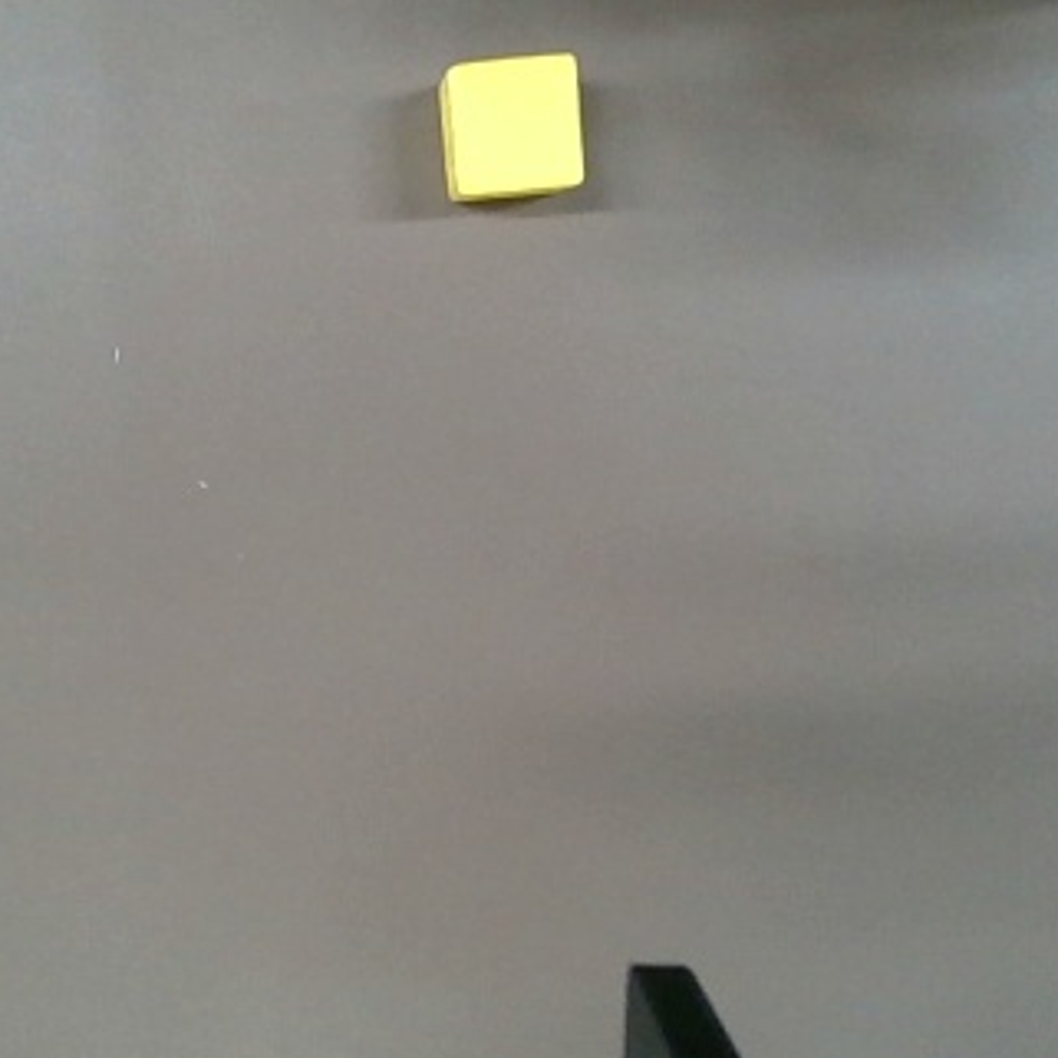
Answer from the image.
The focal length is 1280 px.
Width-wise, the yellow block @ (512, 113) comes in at 0.05 m.
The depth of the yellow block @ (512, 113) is 0.49 m.
